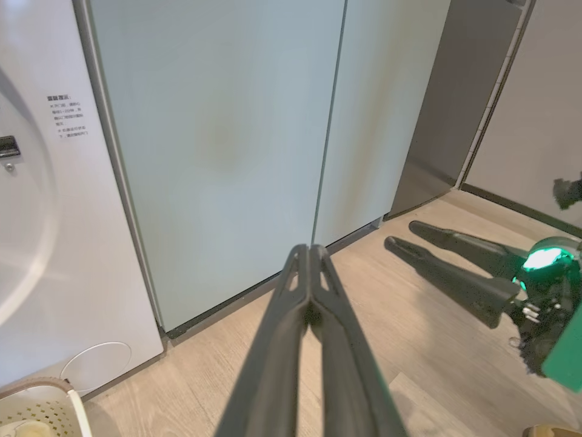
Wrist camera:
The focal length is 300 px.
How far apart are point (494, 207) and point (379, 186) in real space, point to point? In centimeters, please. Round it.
83cm.
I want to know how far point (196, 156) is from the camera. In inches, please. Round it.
18in.
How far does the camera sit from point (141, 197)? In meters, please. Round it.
0.43m.
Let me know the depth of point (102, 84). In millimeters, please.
336mm.
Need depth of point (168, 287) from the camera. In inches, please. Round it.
22in.
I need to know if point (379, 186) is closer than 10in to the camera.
No.
